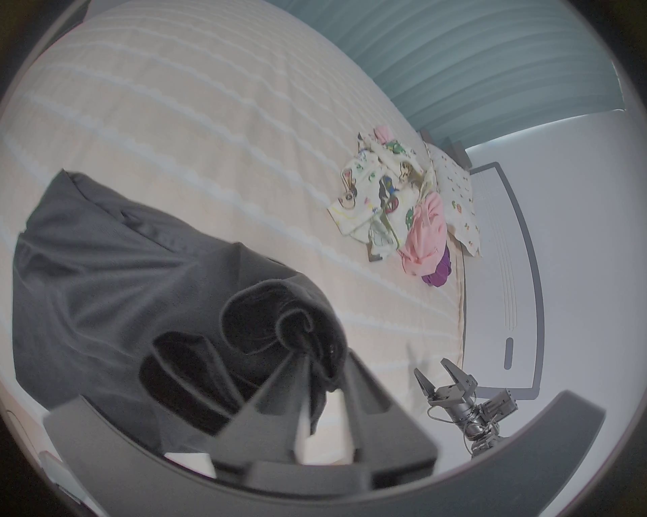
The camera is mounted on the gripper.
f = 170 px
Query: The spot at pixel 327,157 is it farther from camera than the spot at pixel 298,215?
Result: yep
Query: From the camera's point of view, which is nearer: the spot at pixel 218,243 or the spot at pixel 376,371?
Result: the spot at pixel 218,243
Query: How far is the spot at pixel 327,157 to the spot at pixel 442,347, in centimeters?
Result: 72.1 centimeters
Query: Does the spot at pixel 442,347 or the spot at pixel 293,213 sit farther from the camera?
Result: the spot at pixel 442,347
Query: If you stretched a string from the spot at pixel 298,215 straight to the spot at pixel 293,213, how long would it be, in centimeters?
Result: 0.8 centimeters
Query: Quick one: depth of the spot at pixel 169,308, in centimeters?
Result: 10.4 centimeters
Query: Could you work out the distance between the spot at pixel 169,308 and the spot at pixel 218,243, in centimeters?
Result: 7.0 centimeters
